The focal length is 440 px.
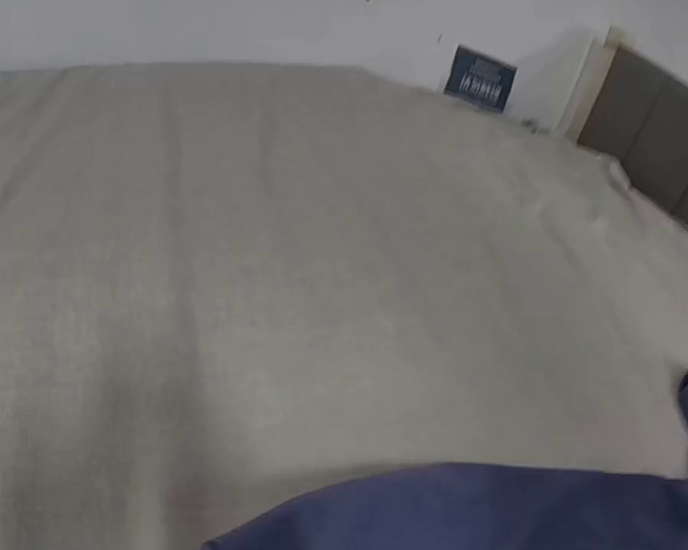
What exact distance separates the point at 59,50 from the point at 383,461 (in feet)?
2.623

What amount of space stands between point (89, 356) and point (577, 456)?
0.945 feet

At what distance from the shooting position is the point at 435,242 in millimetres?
356

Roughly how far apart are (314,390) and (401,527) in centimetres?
7.7

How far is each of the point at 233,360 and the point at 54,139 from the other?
0.298m

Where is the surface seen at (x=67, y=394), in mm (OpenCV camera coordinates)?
(-118, 49, 155)

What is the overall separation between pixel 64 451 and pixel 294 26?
0.808 metres

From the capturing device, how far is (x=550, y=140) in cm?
88.7

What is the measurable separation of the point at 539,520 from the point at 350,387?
120mm

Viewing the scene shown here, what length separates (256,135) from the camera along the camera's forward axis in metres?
0.419

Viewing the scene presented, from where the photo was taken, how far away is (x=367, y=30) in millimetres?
793

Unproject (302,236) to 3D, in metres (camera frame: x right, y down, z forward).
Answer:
(-0.027, -0.026, 0.300)

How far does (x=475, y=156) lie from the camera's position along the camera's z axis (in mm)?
581

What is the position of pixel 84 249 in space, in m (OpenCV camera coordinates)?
(-0.150, -0.021, 0.227)

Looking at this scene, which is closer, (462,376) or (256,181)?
(462,376)

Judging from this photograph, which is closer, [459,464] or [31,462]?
[31,462]

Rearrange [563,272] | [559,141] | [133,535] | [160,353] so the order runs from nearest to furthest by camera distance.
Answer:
[133,535], [160,353], [563,272], [559,141]

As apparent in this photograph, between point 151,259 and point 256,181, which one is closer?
point 151,259

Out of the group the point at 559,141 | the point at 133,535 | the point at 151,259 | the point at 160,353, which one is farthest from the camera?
the point at 559,141

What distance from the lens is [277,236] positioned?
291 mm

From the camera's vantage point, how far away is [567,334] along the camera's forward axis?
0.333 m

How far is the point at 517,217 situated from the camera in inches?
18.31

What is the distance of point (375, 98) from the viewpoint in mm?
667
